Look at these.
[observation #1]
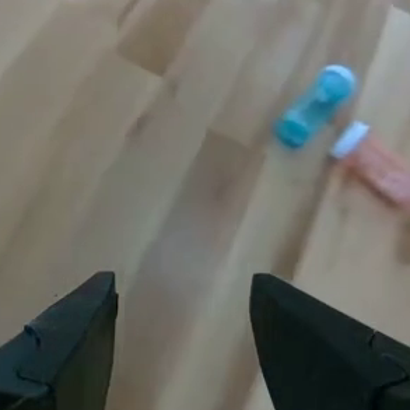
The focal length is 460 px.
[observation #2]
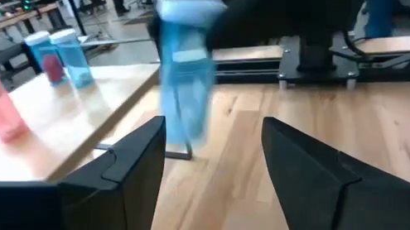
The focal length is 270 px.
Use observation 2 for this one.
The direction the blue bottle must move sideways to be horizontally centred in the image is right.
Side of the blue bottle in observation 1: right.
